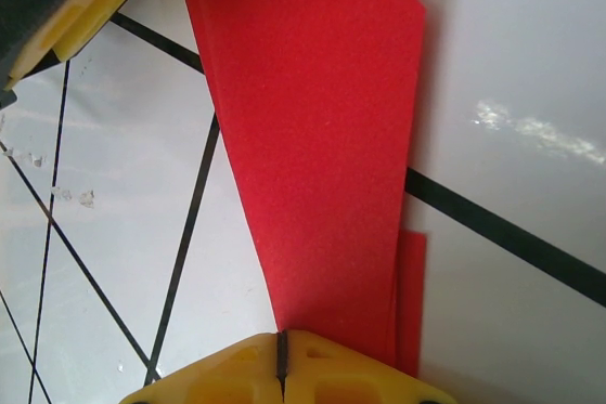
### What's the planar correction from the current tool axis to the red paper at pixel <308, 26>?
0.2in right, 2.6in up

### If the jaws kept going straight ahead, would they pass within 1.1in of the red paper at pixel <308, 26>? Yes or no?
no

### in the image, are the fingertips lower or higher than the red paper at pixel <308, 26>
lower

